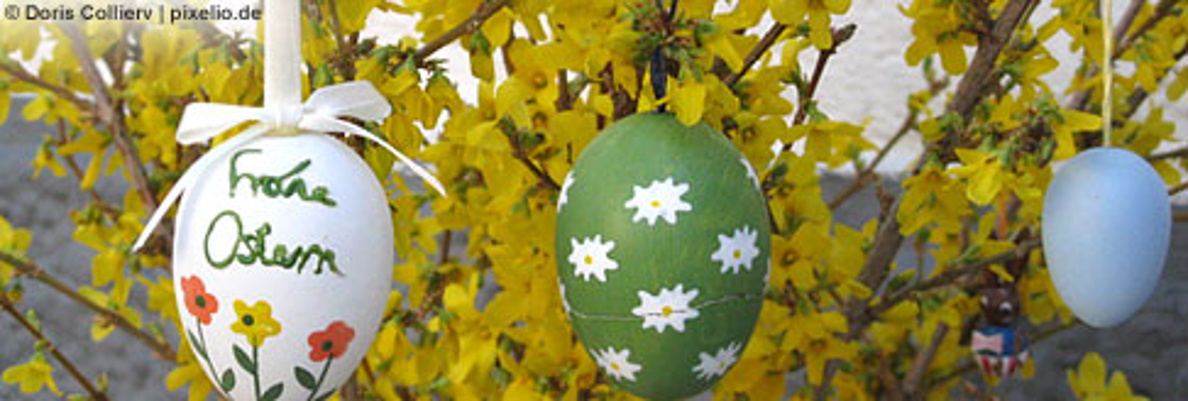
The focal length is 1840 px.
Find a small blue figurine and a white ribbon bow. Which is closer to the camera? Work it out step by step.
Small blue figurine: pixel (998, 333), depth ≈ 61.3 cm
White ribbon bow: pixel (282, 123), depth ≈ 41.6 cm
Depths: 41.6 < 61.3
Answer: white ribbon bow
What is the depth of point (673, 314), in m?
0.426
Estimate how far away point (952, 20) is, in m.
0.510
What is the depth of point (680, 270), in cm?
42.4
